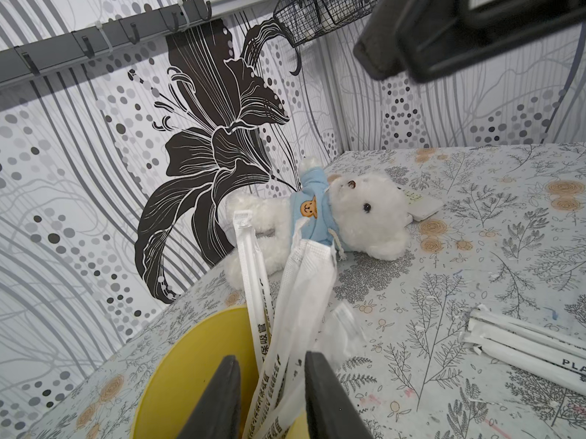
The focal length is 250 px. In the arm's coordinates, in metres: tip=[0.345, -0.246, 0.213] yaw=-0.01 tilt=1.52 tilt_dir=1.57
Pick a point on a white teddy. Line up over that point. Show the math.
White teddy: at (367, 218)
Spot straight below the gripper: below the image
Error right in the image ≈ 0.105 m
Error up in the image ≈ 0.257 m
Image right, in the arm's axes = (cos(yaw), sin(yaw)) = (cos(-0.01), sin(-0.01)) = (1.000, -0.010)
Image up, in the arm's axes = (-sin(yaw), cos(yaw)) = (0.010, 1.000)
Move = error right × image right + error up × image up = 0.105 × (1.000, -0.010) + 0.257 × (0.010, 1.000) = (0.108, 0.256) m
New position = tip + move = (0.345, -0.246) + (0.108, 0.256) = (0.453, 0.010) m
Distance to move = √(0.108² + 0.256²) = 0.278 m
Lined up before moving (within 0.02 m)? 0.278 ≥ 0.02, so no
